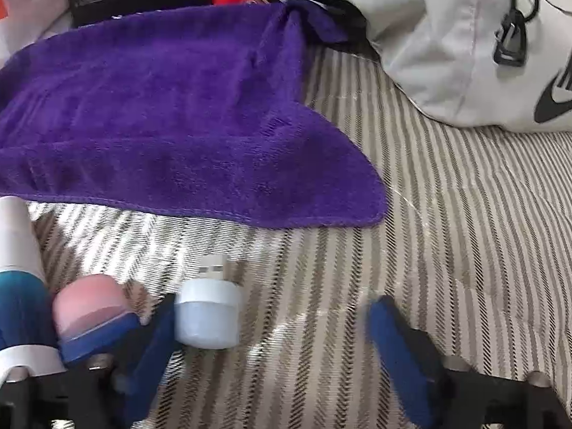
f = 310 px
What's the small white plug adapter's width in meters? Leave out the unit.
0.024
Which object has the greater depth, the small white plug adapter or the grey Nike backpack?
grey Nike backpack
